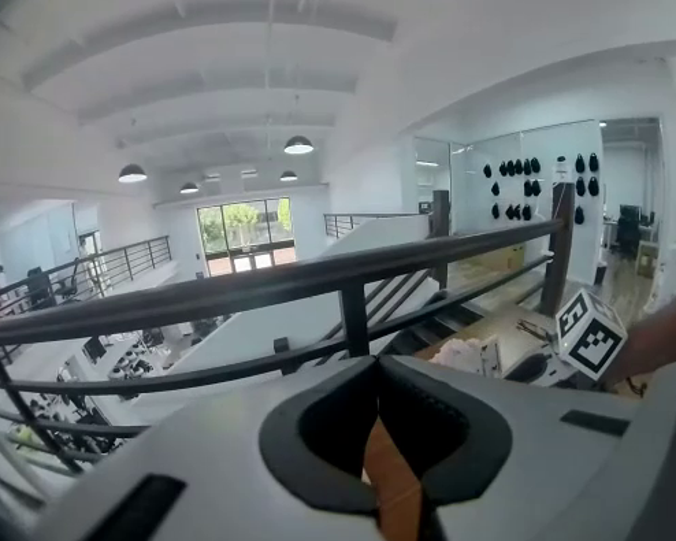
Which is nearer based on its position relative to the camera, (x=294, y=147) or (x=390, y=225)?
(x=390, y=225)

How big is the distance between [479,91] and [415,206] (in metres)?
2.207

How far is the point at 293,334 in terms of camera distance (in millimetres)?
2218

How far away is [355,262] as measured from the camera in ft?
1.589

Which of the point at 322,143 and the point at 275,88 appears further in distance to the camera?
the point at 322,143

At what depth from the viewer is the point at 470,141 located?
321.1 centimetres

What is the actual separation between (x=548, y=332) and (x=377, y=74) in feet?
13.471

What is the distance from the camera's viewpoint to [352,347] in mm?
560

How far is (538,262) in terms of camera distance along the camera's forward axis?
857 mm

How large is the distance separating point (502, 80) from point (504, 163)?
235.9 cm

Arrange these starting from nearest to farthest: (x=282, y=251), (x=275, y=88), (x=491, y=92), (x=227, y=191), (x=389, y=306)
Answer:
(x=491, y=92) < (x=389, y=306) < (x=275, y=88) < (x=227, y=191) < (x=282, y=251)

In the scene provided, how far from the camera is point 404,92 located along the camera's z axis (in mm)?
2164

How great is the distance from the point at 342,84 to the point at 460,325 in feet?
15.621

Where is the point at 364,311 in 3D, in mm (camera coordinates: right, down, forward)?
(70, 110, 546)

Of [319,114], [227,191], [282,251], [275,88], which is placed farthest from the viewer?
[282,251]

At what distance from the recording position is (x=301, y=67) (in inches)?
108.26

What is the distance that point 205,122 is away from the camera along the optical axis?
3.876m

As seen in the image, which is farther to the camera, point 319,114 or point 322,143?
point 322,143

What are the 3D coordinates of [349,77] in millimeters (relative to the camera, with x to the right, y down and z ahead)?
(84, -3786, 3126)

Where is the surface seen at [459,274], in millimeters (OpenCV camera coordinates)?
(2054, 94, 3155)

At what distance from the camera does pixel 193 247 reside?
632.5cm

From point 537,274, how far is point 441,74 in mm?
3360

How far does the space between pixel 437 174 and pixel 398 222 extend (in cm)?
249.1
